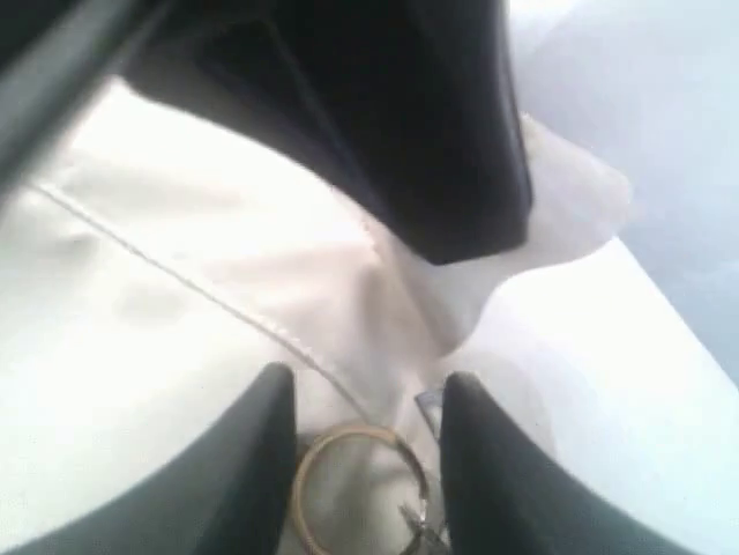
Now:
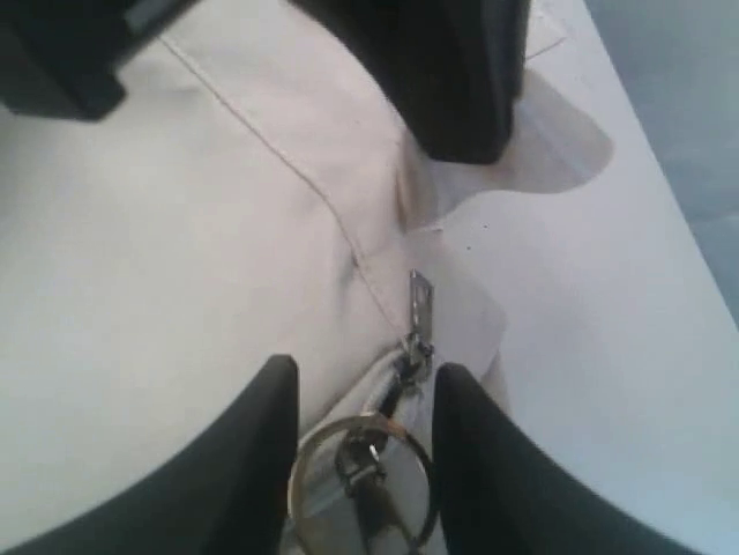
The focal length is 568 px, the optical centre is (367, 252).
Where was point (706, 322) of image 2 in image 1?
[702, 380]
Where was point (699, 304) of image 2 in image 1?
[690, 362]
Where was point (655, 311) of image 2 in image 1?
[647, 381]
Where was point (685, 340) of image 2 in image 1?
[687, 408]
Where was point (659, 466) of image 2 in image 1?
out of view
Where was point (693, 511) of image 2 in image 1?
out of view
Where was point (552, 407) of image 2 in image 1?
hidden
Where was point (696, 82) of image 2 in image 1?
[625, 121]
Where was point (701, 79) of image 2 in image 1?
[629, 117]
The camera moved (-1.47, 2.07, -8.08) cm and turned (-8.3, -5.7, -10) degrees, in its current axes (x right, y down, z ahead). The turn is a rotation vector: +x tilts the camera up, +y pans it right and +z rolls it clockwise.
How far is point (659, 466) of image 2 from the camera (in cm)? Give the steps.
Same point in image 1: out of view, so can't triangulate
Depth ≈ 46.1 cm
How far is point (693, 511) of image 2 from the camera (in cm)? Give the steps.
Same point in image 1: out of view, so can't triangulate
Depth ≈ 46.8 cm
